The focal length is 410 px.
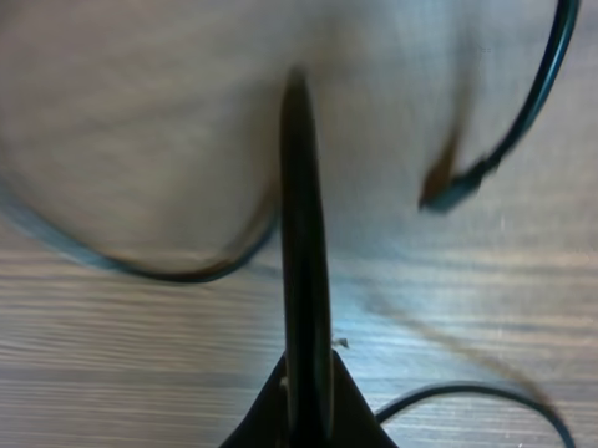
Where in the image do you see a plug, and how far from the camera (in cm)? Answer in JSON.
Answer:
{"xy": [452, 192], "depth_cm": 16.4}

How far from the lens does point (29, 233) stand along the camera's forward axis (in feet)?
0.656

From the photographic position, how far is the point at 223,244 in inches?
7.38

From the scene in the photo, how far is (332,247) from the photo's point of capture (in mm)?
180

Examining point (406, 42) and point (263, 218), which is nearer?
point (406, 42)

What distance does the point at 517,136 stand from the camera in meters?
0.152

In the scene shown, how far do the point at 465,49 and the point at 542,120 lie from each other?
0.040 metres

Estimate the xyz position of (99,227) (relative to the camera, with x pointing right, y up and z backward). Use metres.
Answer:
(-0.094, -0.001, -0.193)

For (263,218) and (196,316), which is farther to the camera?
(196,316)

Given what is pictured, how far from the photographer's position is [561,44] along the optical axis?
0.455 feet

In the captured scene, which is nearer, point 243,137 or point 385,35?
point 385,35

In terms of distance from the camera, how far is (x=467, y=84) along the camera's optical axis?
0.148 m

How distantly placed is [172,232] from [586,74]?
17.9cm

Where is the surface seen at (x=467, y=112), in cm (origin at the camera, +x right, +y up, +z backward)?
(6.5, 4.3, -15.2)

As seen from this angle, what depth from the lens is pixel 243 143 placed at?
16.9 cm

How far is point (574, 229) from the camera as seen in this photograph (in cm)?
16.3

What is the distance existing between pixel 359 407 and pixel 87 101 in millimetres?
166
